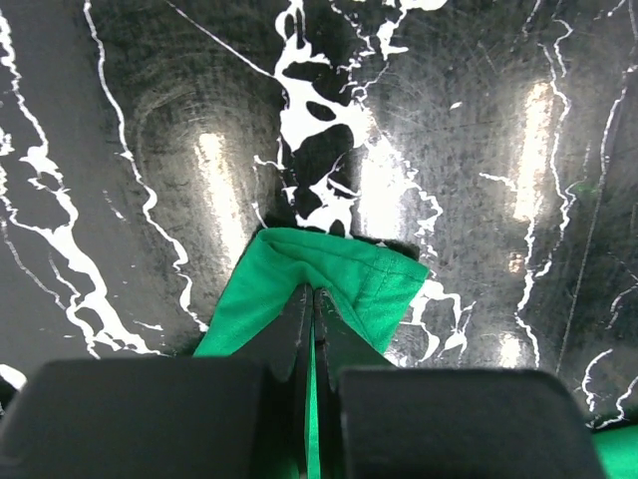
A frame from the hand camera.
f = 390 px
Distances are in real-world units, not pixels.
Tell me how far it is between point (48, 249) and point (469, 317). Round it. Answer in a sentence. Answer: My estimate is 17 cm.
Tell me how far it is between point (252, 119) and point (315, 17). Round it. Answer in a sentence. Answer: My estimate is 3 cm.
Tell me how far it is between point (234, 78) and point (501, 214). Round it. Answer in a sentence. Answer: My estimate is 10 cm.
hey which is further back, point (501, 214) or point (469, 317)
Answer in a sentence. Answer: I'd go with point (469, 317).
Give me the depth of point (565, 50). Round it. Tell me briefly. Answer: Looks like 12 cm.
